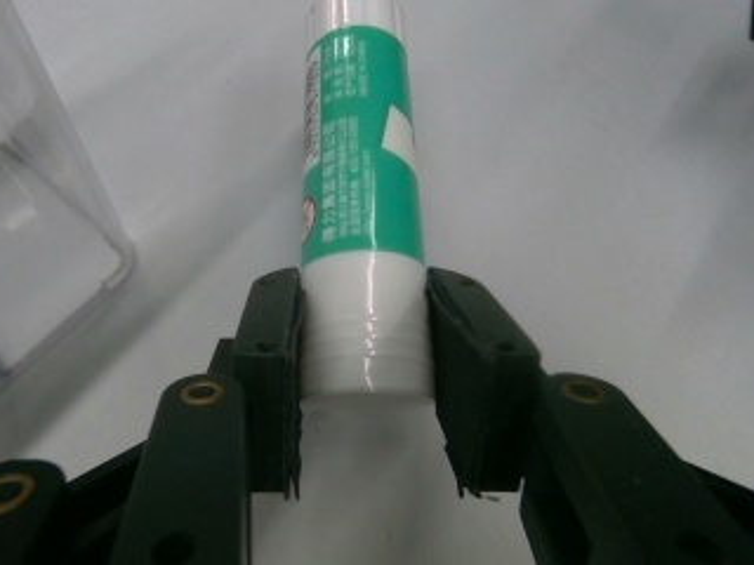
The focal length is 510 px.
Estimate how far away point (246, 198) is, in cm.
14.5
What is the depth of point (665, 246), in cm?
15.1
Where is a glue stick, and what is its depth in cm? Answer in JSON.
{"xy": [364, 351], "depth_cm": 8.2}
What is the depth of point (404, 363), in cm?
8.2
